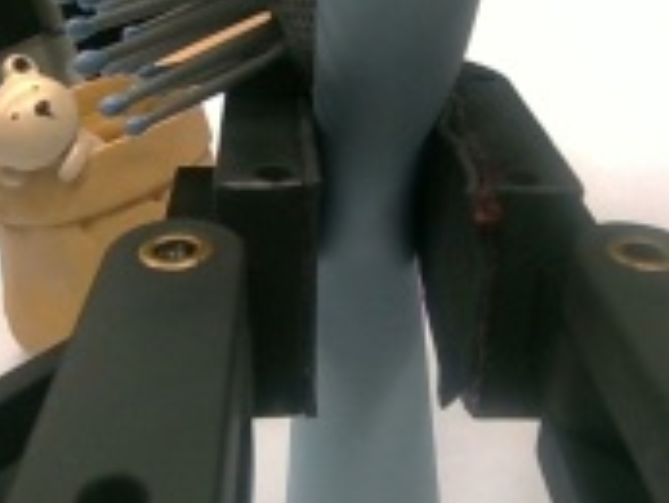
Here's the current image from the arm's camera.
### Which one is deeper in the image, the spot at (609, 419) or the spot at (411, 210)? Tell me briefly.
Looks like the spot at (411, 210).

### Which one is deeper in the image, the spot at (508, 261) or the spot at (411, 489)? Tell me briefly.
Looks like the spot at (411, 489).

### Which one is deeper in the image, the spot at (597, 48) or the spot at (516, 9)? Tell me briefly.
Looks like the spot at (516, 9).

### What's the z-distance of the spot at (299, 137) from the camera? I need it in inches. Tell me briefly.
About 3.7 inches from the camera.

### dist the spot at (411, 489) to the spot at (508, 261)? I need it in inches. Answer in a sentence.
I'd say 1.8 inches.

